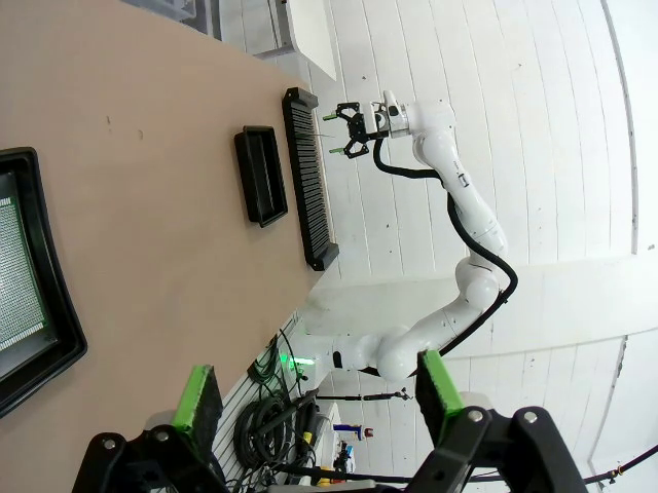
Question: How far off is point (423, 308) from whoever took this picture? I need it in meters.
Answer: 2.12

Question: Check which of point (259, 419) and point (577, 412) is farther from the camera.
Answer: point (577, 412)

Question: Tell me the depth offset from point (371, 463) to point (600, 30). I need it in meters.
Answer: -1.01

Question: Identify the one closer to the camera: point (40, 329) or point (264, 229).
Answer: point (40, 329)

